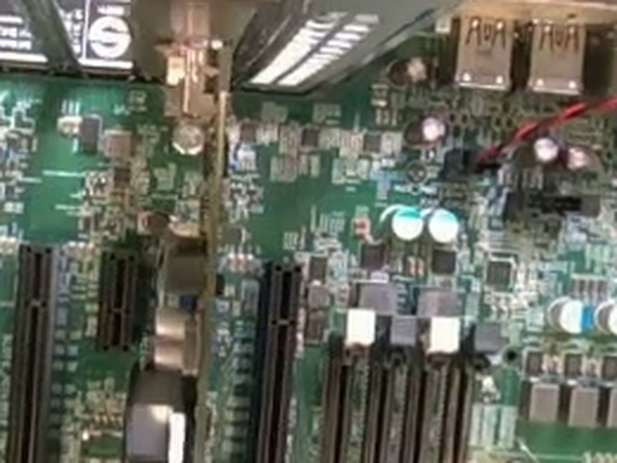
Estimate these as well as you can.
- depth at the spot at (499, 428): 25cm
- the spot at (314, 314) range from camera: 24cm
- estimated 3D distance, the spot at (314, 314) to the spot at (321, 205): 3cm
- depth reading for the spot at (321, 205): 25cm
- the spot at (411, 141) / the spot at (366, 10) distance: 10cm
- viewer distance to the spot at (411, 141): 25cm
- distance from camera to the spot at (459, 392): 25cm
